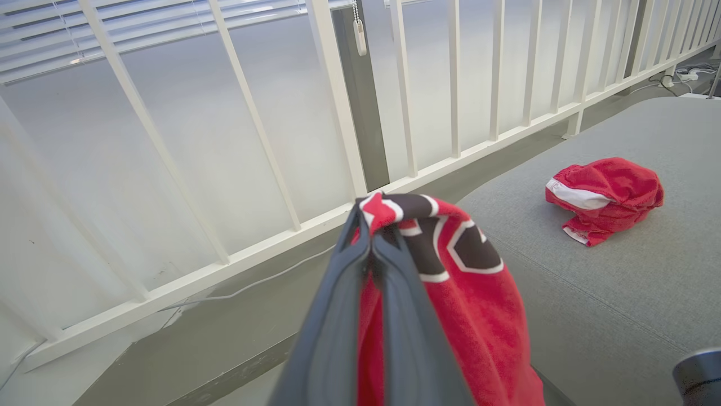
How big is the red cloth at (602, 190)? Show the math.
Actual size ≈ 12.0 cm
Opposite edges: (589, 163), (623, 230)
Size in the image = √((623 − 589)² + (230 − 163)²) = 75 px
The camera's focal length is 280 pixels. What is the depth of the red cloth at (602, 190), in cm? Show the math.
Depth = focal length × actual size / size in the image = 280 × 12.0 / 75 = 44.8 cm
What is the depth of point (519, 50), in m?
1.05
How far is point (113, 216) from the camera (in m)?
0.77
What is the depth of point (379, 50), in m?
0.91
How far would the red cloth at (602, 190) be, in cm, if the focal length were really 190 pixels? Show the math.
Depth = focal length × actual size / size in the image = 190 × 12.0 / 75 = 30.4 cm
